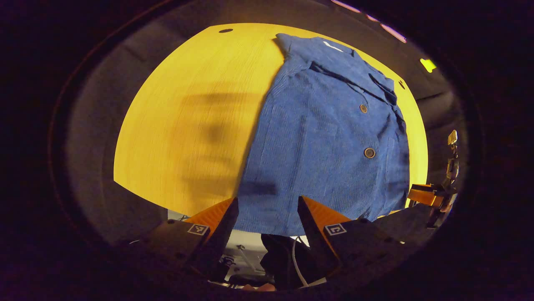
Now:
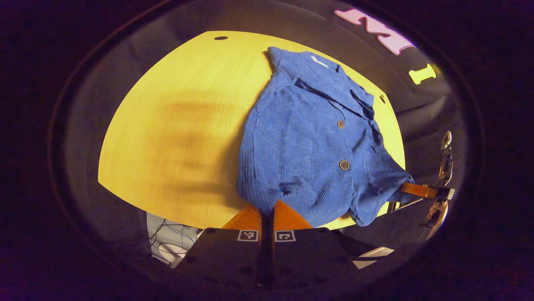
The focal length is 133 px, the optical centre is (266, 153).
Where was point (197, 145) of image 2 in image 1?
[211, 137]
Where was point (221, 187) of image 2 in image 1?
[235, 180]
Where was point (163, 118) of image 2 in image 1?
[174, 113]
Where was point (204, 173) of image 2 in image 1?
[218, 165]
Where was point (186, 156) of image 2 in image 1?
[199, 149]
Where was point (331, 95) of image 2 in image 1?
[350, 78]
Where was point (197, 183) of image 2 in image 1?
[212, 176]
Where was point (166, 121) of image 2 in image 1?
[178, 115]
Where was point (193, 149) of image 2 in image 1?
[206, 141]
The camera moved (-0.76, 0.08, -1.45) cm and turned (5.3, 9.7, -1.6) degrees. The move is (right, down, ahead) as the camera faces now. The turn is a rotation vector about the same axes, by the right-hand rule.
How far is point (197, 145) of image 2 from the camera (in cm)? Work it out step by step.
Same point in image 1: (211, 137)
Lens distortion: too large to triangulate
Depth ≈ 19.3 cm
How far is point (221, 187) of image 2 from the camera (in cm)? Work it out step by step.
Same point in image 1: (235, 180)
Lens distortion: too large to triangulate
Depth ≈ 18.9 cm
